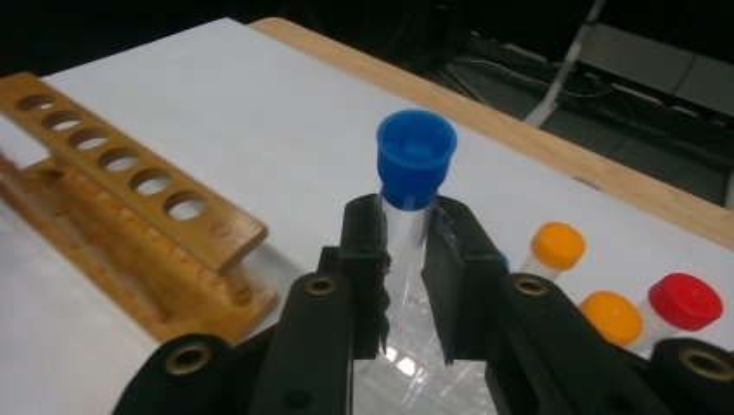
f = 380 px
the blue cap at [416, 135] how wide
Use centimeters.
1.3 cm
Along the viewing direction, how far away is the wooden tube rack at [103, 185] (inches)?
8.4 in
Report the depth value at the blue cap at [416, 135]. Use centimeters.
7.3 cm
